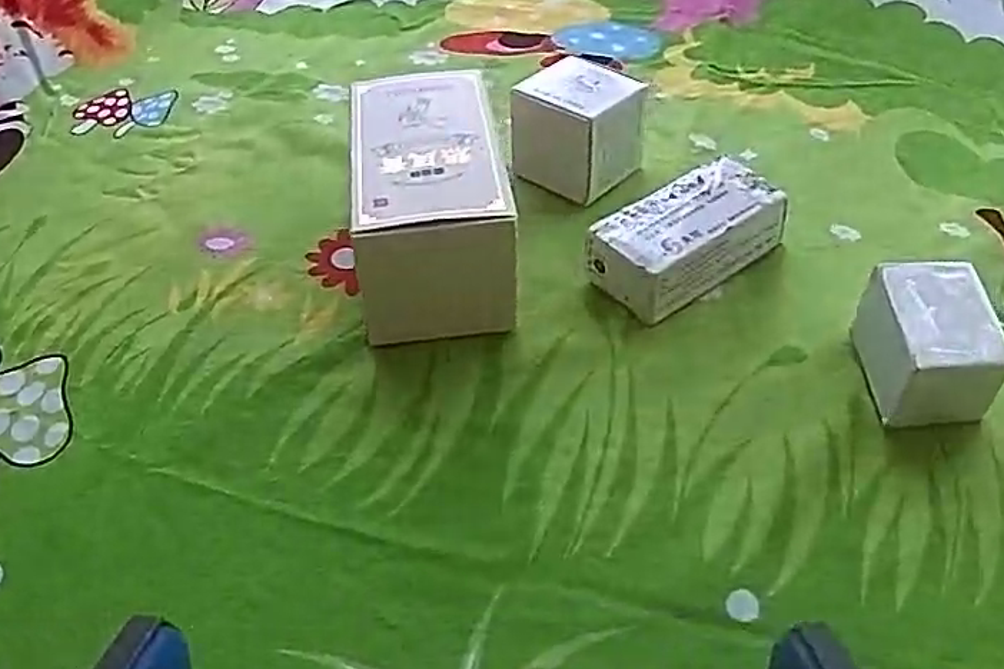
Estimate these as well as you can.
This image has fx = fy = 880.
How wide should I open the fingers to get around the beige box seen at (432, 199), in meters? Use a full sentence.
Width-wise, the beige box seen at (432, 199) comes in at 0.051 meters.
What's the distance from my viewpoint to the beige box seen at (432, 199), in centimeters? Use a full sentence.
The beige box seen at (432, 199) lies at roughly 26.9 centimeters from the camera.
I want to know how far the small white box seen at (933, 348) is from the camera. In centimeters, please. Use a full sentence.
The small white box seen at (933, 348) appears at a camera distance of 24.7 centimeters.
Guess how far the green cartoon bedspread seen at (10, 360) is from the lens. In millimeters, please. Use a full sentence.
The green cartoon bedspread seen at (10, 360) lies at roughly 307 millimeters from the camera.
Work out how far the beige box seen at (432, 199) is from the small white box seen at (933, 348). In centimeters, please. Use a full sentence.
A straight line from the beige box seen at (432, 199) to the small white box seen at (933, 348) would be 16.3 centimeters long.
